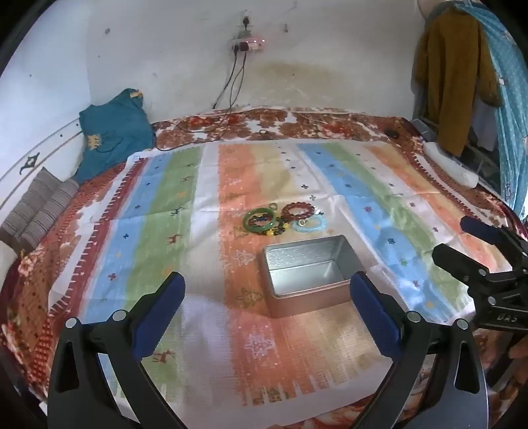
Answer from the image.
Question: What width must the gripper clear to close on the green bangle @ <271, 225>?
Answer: About 7.1 cm.

